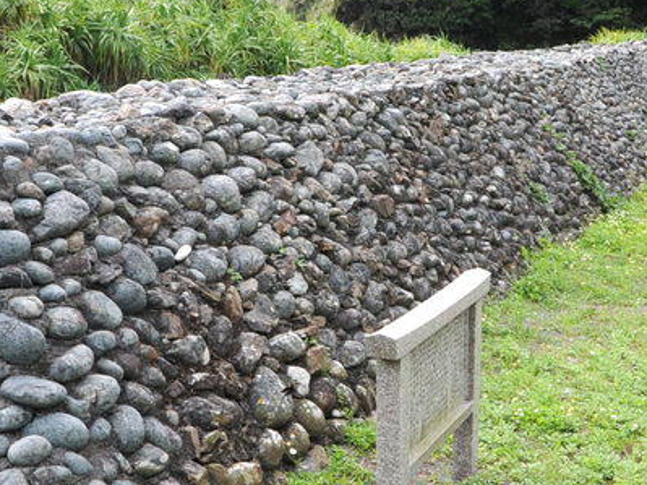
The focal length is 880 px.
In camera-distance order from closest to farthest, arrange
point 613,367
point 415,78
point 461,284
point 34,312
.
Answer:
1. point 34,312
2. point 461,284
3. point 613,367
4. point 415,78

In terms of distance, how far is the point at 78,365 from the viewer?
323 centimetres

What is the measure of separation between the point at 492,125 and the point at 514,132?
464 millimetres

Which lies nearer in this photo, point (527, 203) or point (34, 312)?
point (34, 312)

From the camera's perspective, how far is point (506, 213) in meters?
7.18

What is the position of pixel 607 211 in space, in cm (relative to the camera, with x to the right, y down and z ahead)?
(298, -32, 896)

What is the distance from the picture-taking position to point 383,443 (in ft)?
10.7

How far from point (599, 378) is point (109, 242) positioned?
2.89 metres

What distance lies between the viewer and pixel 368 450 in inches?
167

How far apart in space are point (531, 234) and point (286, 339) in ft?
12.5

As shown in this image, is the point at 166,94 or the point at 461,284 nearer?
the point at 461,284

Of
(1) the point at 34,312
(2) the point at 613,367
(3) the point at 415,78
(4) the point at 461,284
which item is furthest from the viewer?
(3) the point at 415,78

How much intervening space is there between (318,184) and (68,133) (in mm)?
1672

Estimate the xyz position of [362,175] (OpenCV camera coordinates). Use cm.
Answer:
(25, -41, 553)

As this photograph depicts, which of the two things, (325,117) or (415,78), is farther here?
(415,78)

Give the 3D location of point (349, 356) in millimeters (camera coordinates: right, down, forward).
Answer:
(144, 607, 4657)

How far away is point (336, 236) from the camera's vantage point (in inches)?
197

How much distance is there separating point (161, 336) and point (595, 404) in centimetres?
236

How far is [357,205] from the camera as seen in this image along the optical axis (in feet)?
17.6

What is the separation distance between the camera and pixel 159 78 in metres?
8.13

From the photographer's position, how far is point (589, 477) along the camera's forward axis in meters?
3.86

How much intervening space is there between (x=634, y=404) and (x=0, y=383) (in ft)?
10.4

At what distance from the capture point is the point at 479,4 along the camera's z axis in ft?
108
